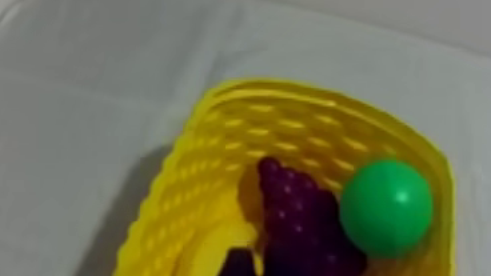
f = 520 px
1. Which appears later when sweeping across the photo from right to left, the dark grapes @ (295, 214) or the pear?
the dark grapes
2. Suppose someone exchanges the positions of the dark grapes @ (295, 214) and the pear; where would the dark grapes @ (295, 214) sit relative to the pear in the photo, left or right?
right
